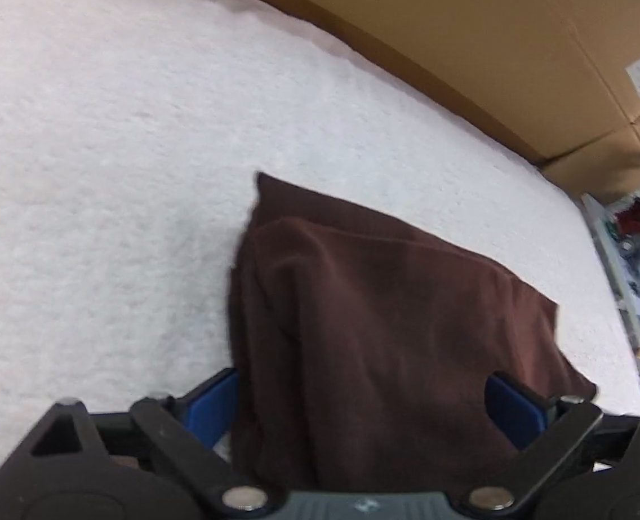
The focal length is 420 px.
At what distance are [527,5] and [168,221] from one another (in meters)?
0.339

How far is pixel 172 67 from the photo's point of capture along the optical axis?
0.209 metres

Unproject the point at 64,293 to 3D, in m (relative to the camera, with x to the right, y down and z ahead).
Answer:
(-0.094, 0.011, 0.134)

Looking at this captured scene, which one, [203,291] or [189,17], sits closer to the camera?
[203,291]

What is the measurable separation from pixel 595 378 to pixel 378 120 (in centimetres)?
32.4

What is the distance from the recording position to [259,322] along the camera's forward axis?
0.152 metres

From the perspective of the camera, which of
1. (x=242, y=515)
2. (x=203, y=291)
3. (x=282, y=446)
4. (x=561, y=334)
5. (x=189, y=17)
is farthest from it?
(x=561, y=334)

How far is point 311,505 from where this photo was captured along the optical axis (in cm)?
5.9

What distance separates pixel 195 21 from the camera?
238 millimetres

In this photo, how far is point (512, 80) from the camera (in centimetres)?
38.0

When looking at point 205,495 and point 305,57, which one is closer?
point 205,495

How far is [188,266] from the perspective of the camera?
0.169 meters

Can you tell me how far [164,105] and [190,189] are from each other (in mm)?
52

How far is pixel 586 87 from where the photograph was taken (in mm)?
374

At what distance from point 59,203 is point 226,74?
13.2cm

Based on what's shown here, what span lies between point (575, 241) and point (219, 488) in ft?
1.781

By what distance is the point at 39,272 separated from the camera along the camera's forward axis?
5.14 inches

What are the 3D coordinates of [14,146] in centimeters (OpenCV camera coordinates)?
(-13.2, -4.9, 14.0)

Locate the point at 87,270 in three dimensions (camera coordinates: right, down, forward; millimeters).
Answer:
(-89, 3, 143)

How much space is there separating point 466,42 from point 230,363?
346 millimetres

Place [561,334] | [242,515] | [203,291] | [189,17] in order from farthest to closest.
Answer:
[561,334], [189,17], [203,291], [242,515]

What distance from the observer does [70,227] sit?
0.144 m

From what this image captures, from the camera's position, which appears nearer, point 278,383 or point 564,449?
point 564,449
